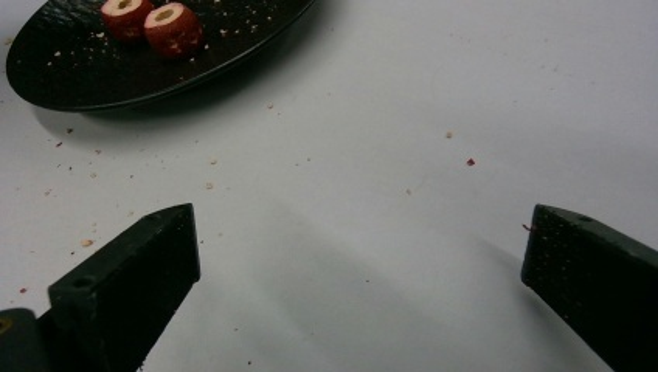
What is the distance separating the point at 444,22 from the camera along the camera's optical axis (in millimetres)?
178

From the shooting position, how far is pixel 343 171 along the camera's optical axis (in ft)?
0.450

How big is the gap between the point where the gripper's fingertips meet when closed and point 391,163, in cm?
3.2

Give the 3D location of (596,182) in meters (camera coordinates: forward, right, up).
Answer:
(0.114, 0.092, 0.001)

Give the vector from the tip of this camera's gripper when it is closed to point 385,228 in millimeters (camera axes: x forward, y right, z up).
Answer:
(7, 12, -9)

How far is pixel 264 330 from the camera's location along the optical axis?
0.355 ft

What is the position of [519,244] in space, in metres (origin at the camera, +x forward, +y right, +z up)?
(0.108, 0.061, -0.019)

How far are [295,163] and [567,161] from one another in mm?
103

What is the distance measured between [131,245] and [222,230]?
0.067 meters

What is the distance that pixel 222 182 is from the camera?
0.146 meters

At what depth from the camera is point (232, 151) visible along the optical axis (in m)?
0.155

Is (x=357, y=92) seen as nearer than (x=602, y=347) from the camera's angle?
No

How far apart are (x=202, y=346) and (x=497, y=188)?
0.114 m

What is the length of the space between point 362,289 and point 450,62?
4.54 inches

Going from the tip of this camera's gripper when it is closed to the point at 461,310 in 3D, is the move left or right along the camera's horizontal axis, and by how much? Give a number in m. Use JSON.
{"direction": "right", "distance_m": 0.031}

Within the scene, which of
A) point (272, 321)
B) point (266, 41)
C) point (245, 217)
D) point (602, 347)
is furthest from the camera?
point (266, 41)

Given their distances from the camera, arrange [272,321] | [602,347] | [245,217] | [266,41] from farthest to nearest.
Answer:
[266,41]
[245,217]
[272,321]
[602,347]

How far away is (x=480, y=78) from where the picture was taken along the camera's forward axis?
0.151 metres

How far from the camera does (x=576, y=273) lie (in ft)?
0.229

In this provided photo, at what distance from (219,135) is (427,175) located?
99 millimetres

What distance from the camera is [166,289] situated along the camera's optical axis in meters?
0.072

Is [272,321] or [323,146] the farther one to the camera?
[323,146]

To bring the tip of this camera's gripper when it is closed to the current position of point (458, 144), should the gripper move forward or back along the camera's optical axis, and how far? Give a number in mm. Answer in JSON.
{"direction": "forward", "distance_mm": 21}

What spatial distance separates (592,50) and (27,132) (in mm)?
296

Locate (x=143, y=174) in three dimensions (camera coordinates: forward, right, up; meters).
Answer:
(0.158, -0.087, 0.005)

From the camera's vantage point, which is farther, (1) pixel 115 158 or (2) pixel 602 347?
(1) pixel 115 158

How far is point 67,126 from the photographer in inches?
7.48
